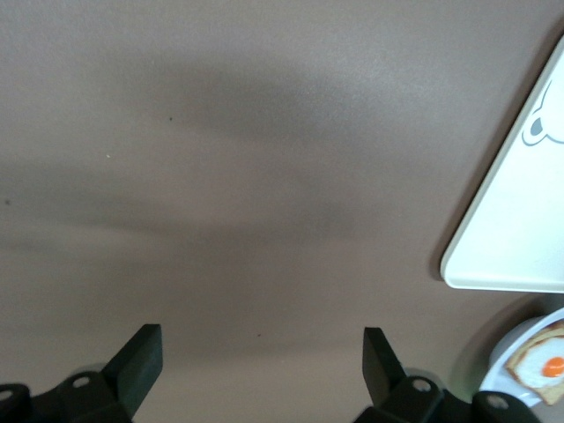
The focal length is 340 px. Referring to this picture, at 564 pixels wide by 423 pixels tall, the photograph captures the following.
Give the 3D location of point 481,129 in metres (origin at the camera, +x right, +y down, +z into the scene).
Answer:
(0.169, -0.074, 0.290)

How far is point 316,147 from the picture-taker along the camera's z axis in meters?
0.246

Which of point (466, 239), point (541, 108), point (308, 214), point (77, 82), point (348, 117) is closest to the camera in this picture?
point (77, 82)

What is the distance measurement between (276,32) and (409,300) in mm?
290

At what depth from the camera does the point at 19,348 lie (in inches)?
9.40

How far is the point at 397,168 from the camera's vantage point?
0.916 ft

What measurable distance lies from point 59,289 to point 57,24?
0.162 m

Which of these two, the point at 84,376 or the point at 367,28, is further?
the point at 367,28

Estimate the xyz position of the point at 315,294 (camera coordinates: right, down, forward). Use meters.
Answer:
(0.028, 0.072, 0.311)

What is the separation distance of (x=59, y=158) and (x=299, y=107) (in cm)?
14.9

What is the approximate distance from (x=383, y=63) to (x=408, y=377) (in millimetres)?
204

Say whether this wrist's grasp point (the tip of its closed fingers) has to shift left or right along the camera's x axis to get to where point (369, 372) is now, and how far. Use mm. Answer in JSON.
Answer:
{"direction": "right", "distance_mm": 45}

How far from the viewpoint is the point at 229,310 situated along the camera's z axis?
287 mm

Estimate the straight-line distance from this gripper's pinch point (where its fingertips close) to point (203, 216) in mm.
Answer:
109

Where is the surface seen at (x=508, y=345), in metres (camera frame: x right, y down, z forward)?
(0.285, 0.166, 0.433)

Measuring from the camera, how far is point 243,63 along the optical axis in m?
0.205

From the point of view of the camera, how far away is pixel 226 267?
0.872 feet

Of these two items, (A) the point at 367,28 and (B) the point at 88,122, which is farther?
(A) the point at 367,28

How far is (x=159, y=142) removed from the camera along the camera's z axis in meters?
0.209

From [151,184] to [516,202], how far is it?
0.347m

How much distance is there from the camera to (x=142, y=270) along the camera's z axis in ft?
0.799

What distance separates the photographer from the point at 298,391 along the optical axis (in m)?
0.368

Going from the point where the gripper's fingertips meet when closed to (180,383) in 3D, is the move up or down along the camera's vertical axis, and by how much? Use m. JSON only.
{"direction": "down", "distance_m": 0.089}

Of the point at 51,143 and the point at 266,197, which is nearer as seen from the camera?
the point at 51,143

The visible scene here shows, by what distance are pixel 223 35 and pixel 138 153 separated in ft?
0.282

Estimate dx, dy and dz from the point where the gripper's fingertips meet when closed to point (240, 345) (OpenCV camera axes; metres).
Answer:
(-0.030, 0.055, 0.144)

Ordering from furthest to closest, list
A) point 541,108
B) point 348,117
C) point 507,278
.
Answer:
point 507,278 → point 541,108 → point 348,117
